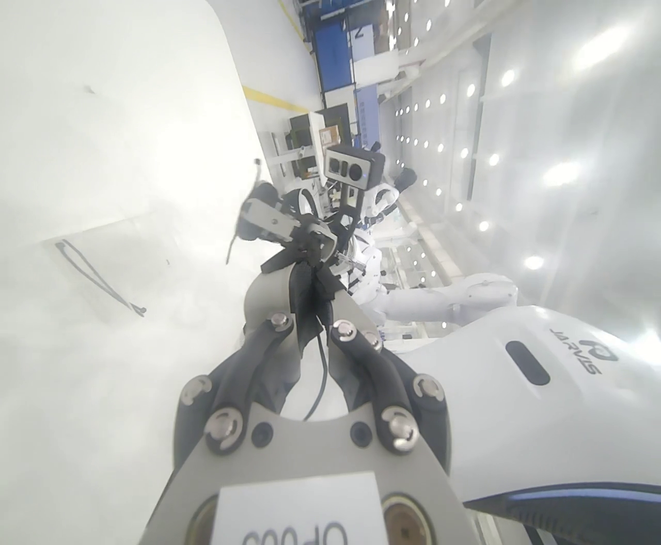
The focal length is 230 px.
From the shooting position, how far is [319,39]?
14.865 feet

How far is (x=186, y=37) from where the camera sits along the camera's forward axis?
431 millimetres

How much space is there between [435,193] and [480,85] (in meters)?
2.33

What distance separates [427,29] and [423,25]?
5.24 inches

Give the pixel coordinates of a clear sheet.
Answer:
[135,243]

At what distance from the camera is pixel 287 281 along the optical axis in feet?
0.38

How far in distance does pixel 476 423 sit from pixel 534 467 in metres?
0.06

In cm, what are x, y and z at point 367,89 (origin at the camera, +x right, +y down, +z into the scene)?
(119.4, -436.7, 555.1)

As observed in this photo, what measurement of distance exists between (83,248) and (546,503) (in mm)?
583

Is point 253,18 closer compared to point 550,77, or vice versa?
point 253,18

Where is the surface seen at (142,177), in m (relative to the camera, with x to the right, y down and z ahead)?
(-0.238, -0.126, 0.311)

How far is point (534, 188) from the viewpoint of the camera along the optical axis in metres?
4.14

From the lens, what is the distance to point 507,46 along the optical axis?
164.08 inches

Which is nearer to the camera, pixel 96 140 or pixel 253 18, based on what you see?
pixel 96 140

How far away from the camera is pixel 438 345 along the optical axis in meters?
0.44

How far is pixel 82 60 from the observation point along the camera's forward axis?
259 mm

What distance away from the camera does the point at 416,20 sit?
5.23 meters

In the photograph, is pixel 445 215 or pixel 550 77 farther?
pixel 445 215
